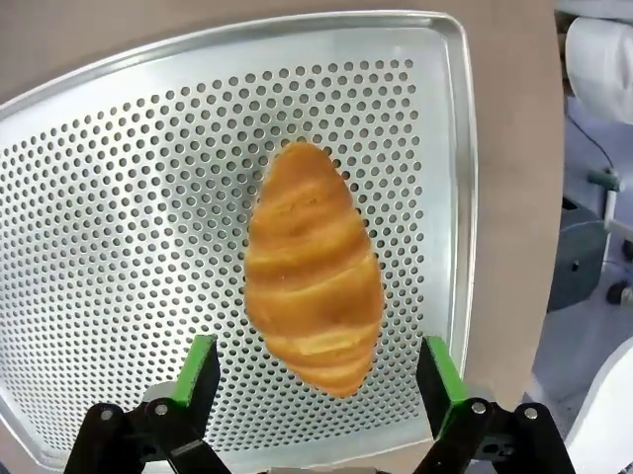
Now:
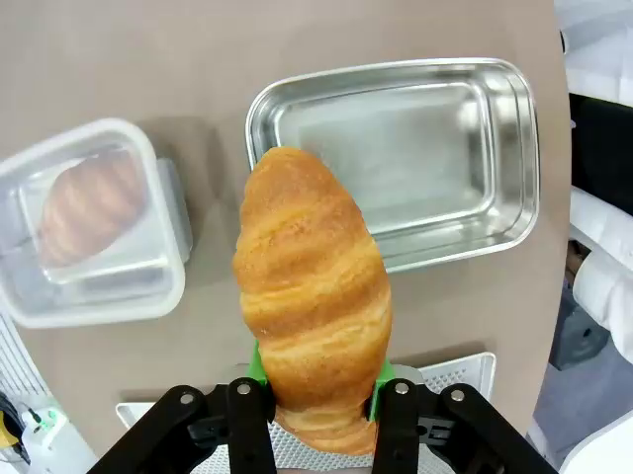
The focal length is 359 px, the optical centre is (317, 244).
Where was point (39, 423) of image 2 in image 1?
out of view
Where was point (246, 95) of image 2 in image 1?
out of view
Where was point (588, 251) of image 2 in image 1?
[575, 12]
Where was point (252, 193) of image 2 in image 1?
moved
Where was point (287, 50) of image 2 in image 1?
out of view
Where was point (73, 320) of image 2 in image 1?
out of view
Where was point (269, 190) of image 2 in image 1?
moved
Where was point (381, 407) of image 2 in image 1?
on the gripper
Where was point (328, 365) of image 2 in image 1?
moved
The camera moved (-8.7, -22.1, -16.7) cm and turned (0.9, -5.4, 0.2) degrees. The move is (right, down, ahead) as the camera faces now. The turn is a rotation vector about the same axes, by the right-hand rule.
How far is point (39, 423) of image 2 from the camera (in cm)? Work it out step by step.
In image 1: out of view, so can't triangulate
Depth ~ 46.5 cm
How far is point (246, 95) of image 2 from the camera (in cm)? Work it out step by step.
In image 1: out of view, so can't triangulate
Depth ~ 23.7 cm
